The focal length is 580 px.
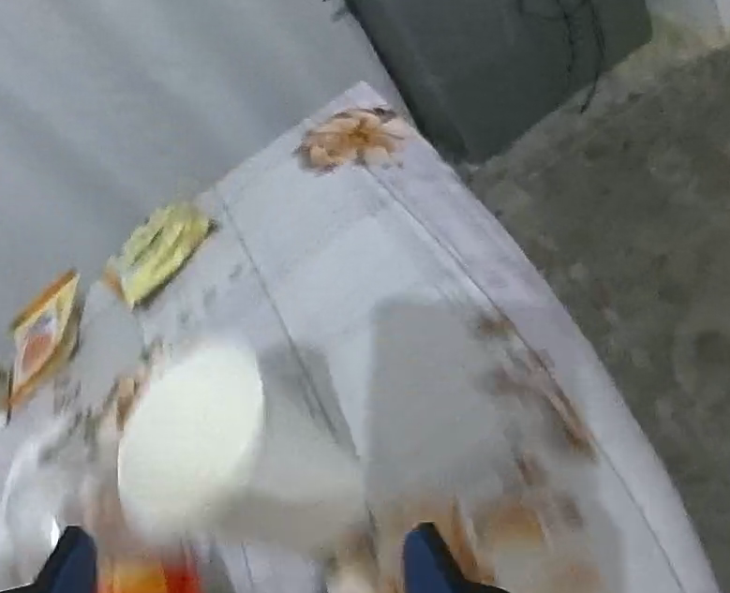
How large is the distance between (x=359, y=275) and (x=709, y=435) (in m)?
0.54

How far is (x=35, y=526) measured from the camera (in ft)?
1.10

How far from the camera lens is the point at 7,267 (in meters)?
0.94

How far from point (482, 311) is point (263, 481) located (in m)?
0.14

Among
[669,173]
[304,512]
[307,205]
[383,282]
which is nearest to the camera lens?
[304,512]

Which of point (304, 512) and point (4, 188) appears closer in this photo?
point (304, 512)

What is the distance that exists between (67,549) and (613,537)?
7.05 inches

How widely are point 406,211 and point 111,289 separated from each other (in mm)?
280

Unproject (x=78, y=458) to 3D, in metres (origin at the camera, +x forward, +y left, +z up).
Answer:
(0.356, 0.199, -0.110)

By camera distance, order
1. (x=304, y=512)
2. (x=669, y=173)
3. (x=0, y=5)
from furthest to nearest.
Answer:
(x=669, y=173), (x=0, y=5), (x=304, y=512)

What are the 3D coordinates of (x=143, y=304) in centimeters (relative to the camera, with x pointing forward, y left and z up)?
(42.4, 17.0, -0.4)

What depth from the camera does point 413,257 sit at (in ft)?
1.03

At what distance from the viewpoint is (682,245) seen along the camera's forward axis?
0.77 meters

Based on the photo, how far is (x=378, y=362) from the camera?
28.0 cm

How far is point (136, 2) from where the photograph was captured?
78.4 cm

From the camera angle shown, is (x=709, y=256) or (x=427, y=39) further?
(x=427, y=39)

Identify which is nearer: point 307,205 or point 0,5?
point 307,205

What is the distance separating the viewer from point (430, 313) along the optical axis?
283 mm

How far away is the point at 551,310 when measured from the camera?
0.27 metres

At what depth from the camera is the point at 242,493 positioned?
0.596 ft

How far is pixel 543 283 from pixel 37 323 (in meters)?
0.43

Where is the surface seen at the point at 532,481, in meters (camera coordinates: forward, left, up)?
(0.209, -0.067, -0.068)

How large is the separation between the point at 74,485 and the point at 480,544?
0.920ft
